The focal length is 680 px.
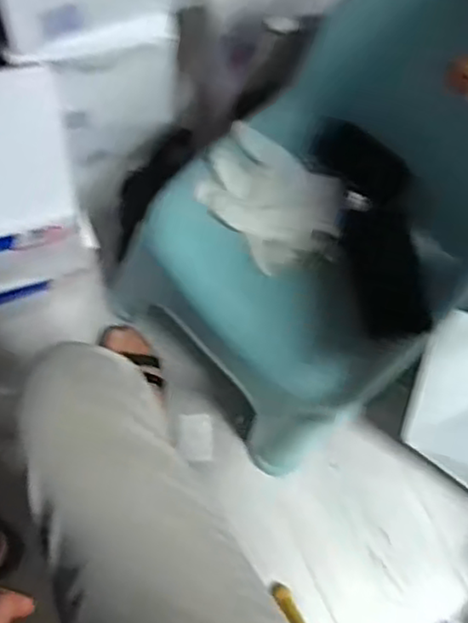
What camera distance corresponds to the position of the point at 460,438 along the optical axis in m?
0.97

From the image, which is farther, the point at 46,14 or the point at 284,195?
the point at 284,195

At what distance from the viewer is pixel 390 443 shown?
1038mm

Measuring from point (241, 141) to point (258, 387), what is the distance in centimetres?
28.5

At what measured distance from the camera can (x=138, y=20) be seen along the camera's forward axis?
30.49 inches

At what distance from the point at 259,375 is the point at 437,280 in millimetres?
217

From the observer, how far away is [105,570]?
486 millimetres

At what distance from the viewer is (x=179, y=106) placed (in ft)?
3.63

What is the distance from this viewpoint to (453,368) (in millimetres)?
962

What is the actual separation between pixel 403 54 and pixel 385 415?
1.715ft

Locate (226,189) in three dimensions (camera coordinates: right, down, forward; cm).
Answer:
(-1.0, -13.6, 77.4)

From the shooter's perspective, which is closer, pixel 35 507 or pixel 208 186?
pixel 35 507

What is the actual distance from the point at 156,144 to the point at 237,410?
1.371ft

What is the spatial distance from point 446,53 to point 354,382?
1.146ft

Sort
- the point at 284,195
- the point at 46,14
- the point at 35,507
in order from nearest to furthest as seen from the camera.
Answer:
1. the point at 35,507
2. the point at 46,14
3. the point at 284,195

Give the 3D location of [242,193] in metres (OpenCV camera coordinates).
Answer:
(0.008, -0.132, 0.776)

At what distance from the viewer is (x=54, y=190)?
797mm

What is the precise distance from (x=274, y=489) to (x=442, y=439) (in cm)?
24.8

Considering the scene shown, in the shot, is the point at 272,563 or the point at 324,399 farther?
the point at 272,563

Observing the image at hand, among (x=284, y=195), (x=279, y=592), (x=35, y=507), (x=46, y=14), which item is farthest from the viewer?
(x=279, y=592)

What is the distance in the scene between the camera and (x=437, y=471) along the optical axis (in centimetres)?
102.0

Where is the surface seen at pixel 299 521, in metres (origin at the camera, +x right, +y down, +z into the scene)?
(0.095, 0.310, 1.010)

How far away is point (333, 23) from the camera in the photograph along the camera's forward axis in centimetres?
75.5
